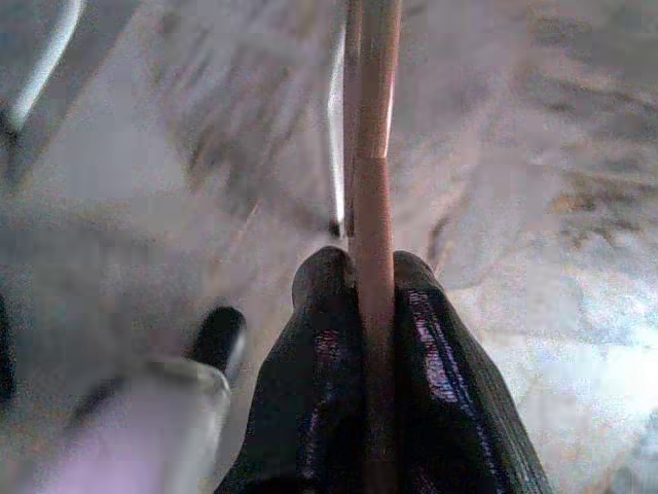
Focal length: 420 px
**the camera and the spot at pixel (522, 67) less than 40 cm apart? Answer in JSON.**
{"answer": false}

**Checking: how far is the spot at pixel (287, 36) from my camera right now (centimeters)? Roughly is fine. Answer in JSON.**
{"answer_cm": 70}

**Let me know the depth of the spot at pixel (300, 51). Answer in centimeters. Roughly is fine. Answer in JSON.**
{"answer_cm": 70}

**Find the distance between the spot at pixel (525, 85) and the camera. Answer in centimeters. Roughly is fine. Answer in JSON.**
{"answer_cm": 81}

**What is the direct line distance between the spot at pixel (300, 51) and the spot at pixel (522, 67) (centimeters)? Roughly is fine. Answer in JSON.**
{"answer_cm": 44}

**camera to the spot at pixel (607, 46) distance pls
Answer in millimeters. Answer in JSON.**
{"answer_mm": 870}

